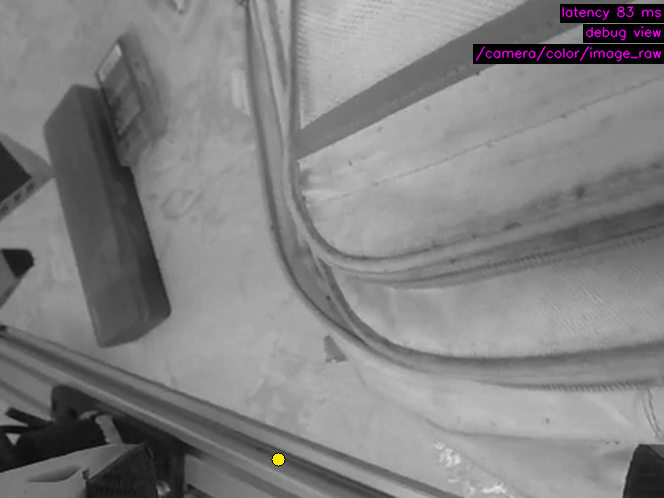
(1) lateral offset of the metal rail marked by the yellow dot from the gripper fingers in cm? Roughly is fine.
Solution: About 7 cm to the left, I think.
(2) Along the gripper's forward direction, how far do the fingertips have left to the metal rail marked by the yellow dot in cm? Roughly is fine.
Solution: The metal rail marked by the yellow dot: 22 cm.
